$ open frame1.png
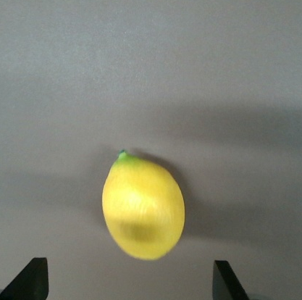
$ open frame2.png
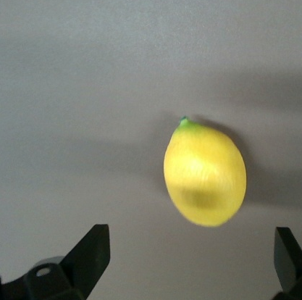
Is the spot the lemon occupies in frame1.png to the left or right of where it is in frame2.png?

Left

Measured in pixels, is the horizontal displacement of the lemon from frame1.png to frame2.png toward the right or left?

Right

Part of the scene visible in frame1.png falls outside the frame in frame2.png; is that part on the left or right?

Right

